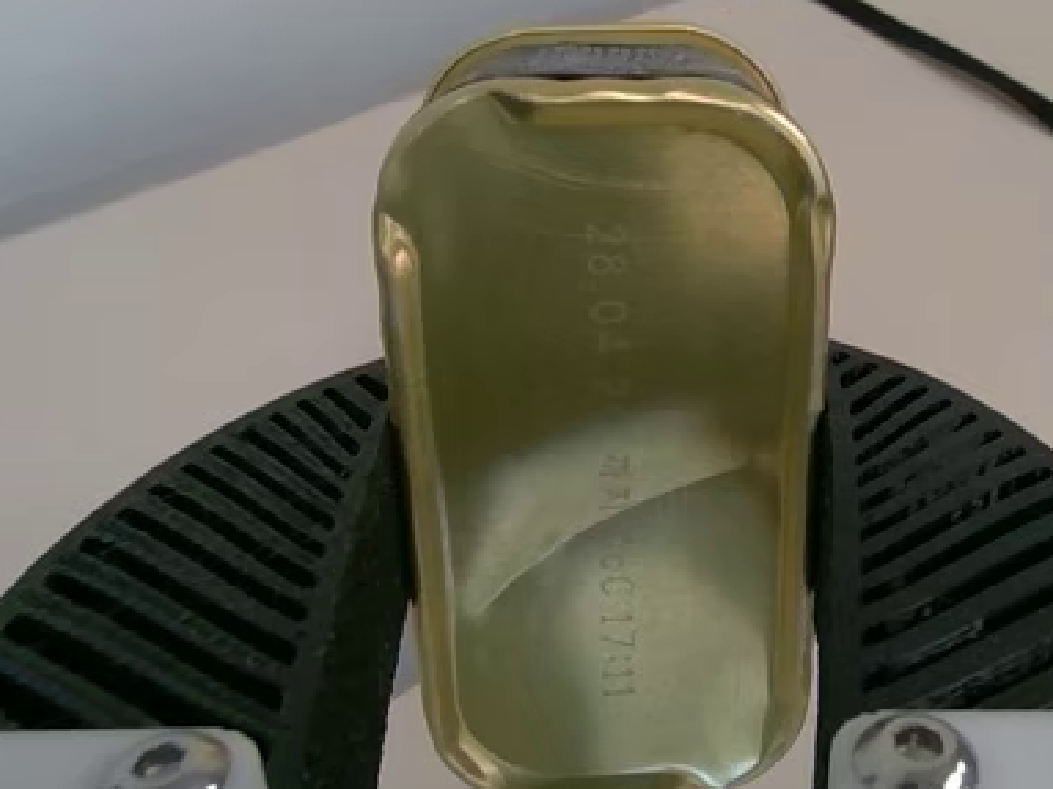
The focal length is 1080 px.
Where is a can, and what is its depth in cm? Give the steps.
Position in the image: (606, 202)
Opposite edges: (391, 413), (817, 413)
Span in the image = 817 - 391 = 426 px
Physical span ≈ 4.5 cm
Distance = focal length × physical span / span in the image = 1080 × 4.5 / 426 = 11.4 cm
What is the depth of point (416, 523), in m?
0.116
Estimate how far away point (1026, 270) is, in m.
0.439
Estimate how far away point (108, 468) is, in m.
0.338
